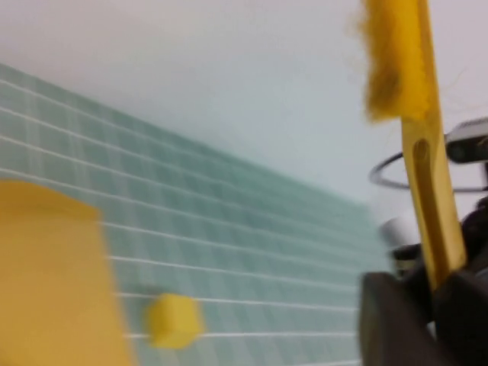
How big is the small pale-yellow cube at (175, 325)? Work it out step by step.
Physical size ≈ 5.3 cm
Edge pixels: (168, 294), (180, 347)
Apparent size = sqrt((180 - 168)^2 + (347 - 294)^2) = 54 px
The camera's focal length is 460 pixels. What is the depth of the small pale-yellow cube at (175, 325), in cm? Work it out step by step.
Depth = focal length * physical size / apparent size = 460 * 5.3 / 54 = 45.1 cm
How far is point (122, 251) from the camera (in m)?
0.480
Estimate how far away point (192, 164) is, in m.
0.681
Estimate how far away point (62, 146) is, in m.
0.524
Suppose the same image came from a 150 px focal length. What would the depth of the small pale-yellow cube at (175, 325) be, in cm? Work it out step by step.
Depth = focal length * physical size / apparent size = 150 * 5.3 / 54 = 14.7 cm
